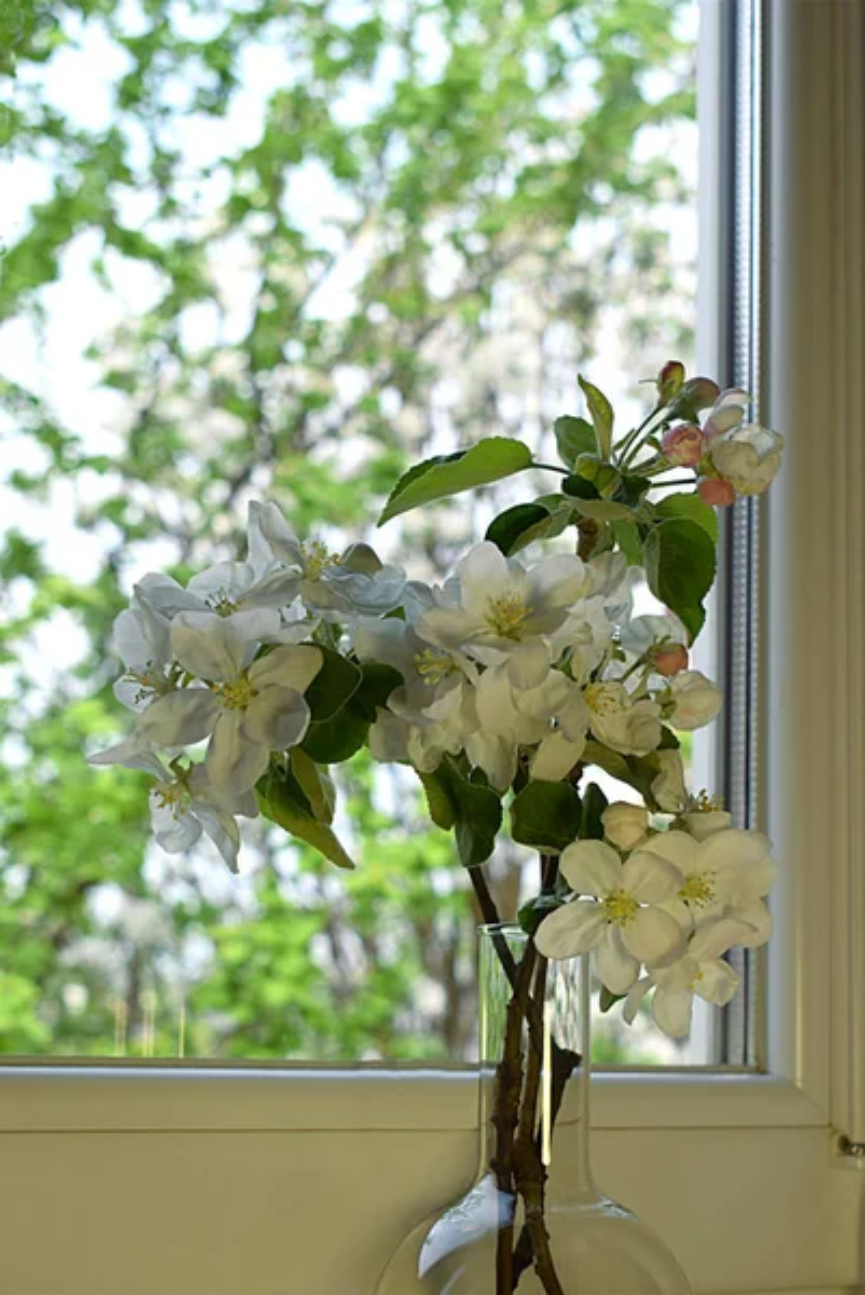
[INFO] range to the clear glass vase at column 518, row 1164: 69.7 centimetres
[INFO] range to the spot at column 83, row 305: 88.0 centimetres
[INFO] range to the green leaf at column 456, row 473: 68.9 centimetres
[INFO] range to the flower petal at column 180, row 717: 64.0 centimetres
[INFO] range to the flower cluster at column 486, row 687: 64.6 centimetres
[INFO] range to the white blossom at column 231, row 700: 63.9 centimetres
